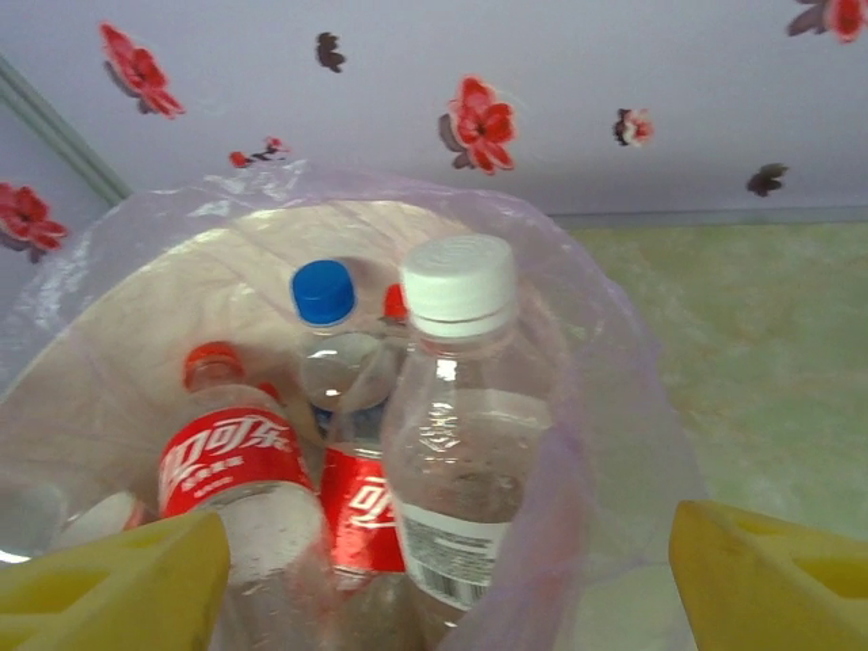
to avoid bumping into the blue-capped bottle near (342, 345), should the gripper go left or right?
right
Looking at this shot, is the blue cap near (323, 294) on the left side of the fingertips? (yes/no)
yes
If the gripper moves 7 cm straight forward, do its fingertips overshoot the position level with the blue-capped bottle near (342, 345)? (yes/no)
no
